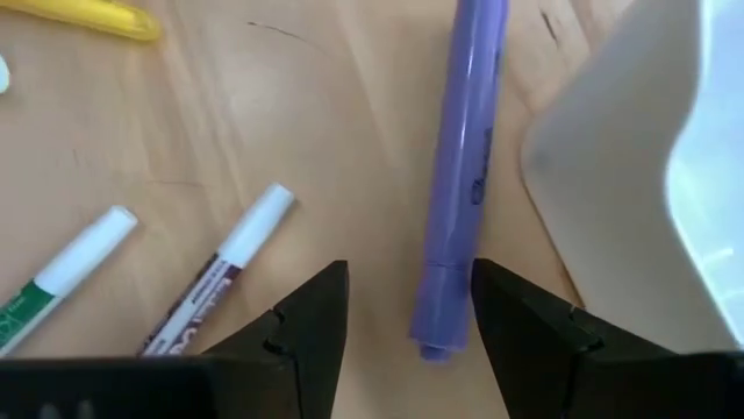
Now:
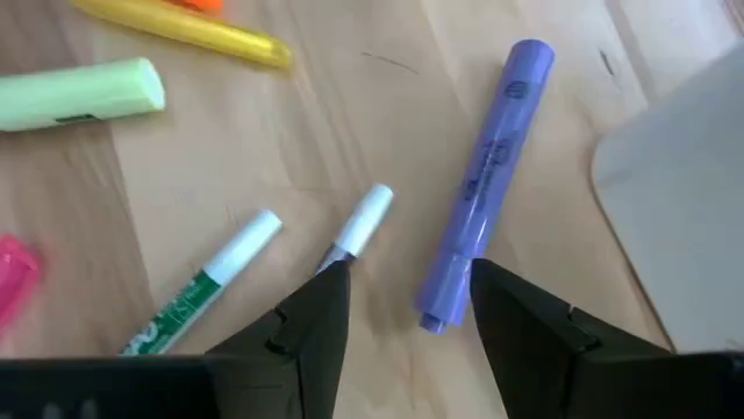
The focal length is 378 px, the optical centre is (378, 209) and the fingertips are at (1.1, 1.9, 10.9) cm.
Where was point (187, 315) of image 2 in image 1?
[12, 331]
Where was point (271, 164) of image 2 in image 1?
[129, 152]
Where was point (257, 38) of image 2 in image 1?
[117, 9]
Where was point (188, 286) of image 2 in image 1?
[13, 297]
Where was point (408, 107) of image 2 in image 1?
[300, 86]
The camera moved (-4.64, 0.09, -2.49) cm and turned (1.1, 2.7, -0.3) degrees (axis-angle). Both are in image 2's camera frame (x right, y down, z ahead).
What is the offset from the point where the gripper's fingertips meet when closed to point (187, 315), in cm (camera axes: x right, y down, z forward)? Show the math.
In image 1: (12, 331)
Lens distortion: small
Corrected for the turn = (12, 331) rotated by (-1.1, -2.7, 0.3) degrees = (-28, 343)
Disparity in x = -28 - 187 = -215 px
Pixels from centre = -28 - 378 = -406 px
Depth = (focal length * move right - pixels from centre * move ahead) / disparity = (378 * (-4.64) - (-406) * (-2.49)) / (-215) = (-1753.92 - 1010.94) / (-215) = -2764.86 / (-215) = 12.9 cm
Right of the camera = (x - centre x) * depth / focal length = (187 - 378) * 12.9 / 378 = -6.5 cm
Down from the camera = (y - centre y) * depth / focal length = (315 - 209) * 12.9 / 378 = 3.6 cm
Offset = (right, down, depth) - fingertips = (-6.5, 3.6, 12.9) - (1.1, 1.9, 10.9) = (-7.6, 1.7, 2.0) cm
Between the fingers? no
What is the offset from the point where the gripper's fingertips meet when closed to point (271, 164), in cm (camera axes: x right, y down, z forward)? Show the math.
In image 1: (129, 152)
Lens distortion: small
Corrected for the turn = (129, 152) rotated by (-1.1, -2.7, 0.3) degrees = (104, 156)
Disparity in x = 104 - 271 = -167 px
Pixels from centre = 104 - 378 = -274 px
Depth = (focal length * move right - pixels from centre * move ahead) / disparity = (378 * (-4.64) - (-274) * (-2.49)) / (-167) = (-1753.92 - 682.26) / (-167) = -2436.18 / (-167) = 14.6 cm
Right of the camera = (x - centre x) * depth / focal length = (271 - 378) * 14.6 / 378 = -4.1 cm
Down from the camera = (y - centre y) * depth / focal length = (164 - 209) * 14.6 / 378 = -1.7 cm
Offset = (right, down, depth) - fingertips = (-4.1, -1.7, 14.6) - (1.1, 1.9, 10.9) = (-5.2, -3.6, 3.7) cm
Between the fingers? no
